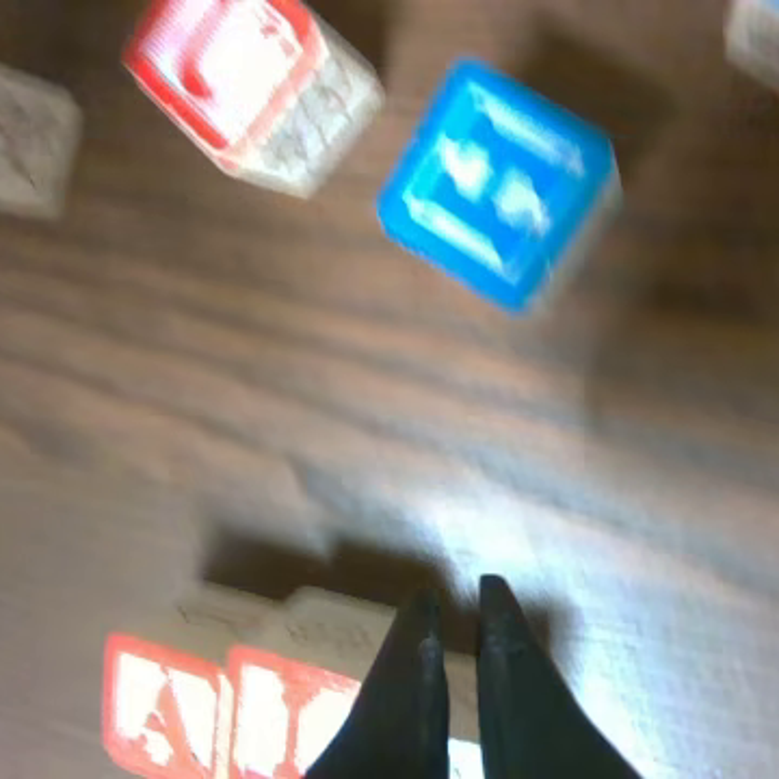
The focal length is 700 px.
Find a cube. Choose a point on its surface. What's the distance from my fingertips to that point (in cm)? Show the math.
Where the fingertips would meet: at (437, 644), depth ≈ 9.5 cm
Cube: at (500, 195), depth ≈ 11.3 cm
Forward = object depth - fingertip depth = 11.3 - 9.5 = 1.8 cm
Right of the fingertips ≈ 1.0 cm
Down from the fingertips ≈ -6.6 cm
Total distance = sqrt(forward^2 + right^2 + down^2) = sqrt(1.8^2 + 1.0^2 + (-6.6)^2) = 6.9 cm
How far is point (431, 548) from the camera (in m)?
0.156
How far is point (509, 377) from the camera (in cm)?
14.7
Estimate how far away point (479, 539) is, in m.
0.153
